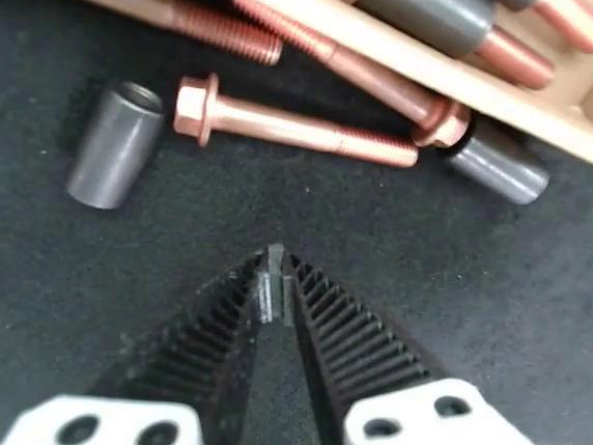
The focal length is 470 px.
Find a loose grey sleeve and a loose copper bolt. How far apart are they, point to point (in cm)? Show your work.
Loose grey sleeve: at (116, 144), depth ≈ 12.2 cm
Loose copper bolt: at (280, 124), depth ≈ 13.3 cm
Gap across the image ≈ 4.2 cm
Depth gap = 13.3 − 12.2 = 1.1 cm
Straight-line distance = √(gap across the image² + depth gap²) = √(4.2² + 1.1²) = 4.3 cm
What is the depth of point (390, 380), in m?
0.09
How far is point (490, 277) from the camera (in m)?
0.17
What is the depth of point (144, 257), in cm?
15.6
